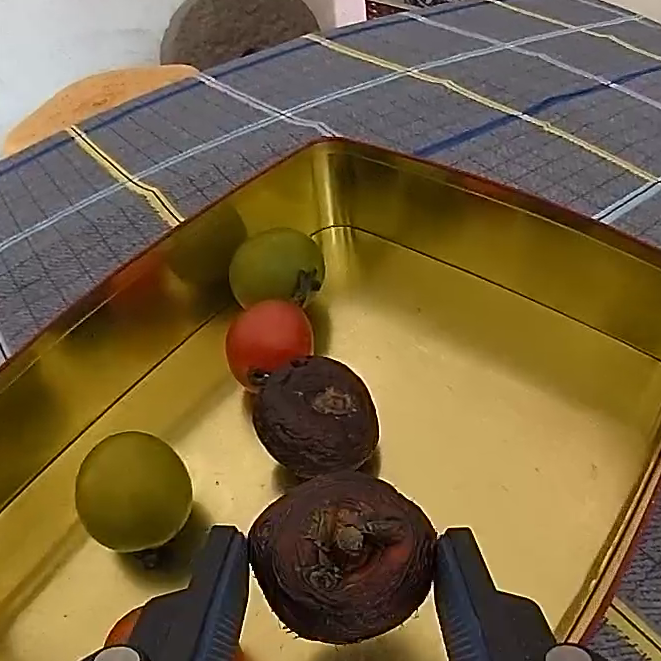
<question>Can you tell whether the dark brown wrinkled fruit at 340,554 is broader than 5.8 centimetres? Return a boolean.</question>
<answer>False</answer>
<question>nearer the camera? the grey plaid cloth or the dark brown wrinkled fruit at 340,554
Answer in a sentence.</question>
<answer>Between the grey plaid cloth and the dark brown wrinkled fruit at 340,554, the one more in the foreground is the dark brown wrinkled fruit.</answer>
<question>I need the actual distance from the dark brown wrinkled fruit at 340,554 to the grey plaid cloth at 551,75, not the on-screen one. In centimeters, please. Answer in a sentence.</question>
<answer>The distance from the dark brown wrinkled fruit at 340,554 to the grey plaid cloth at 551,75 is 42.1 centimetres.</answer>
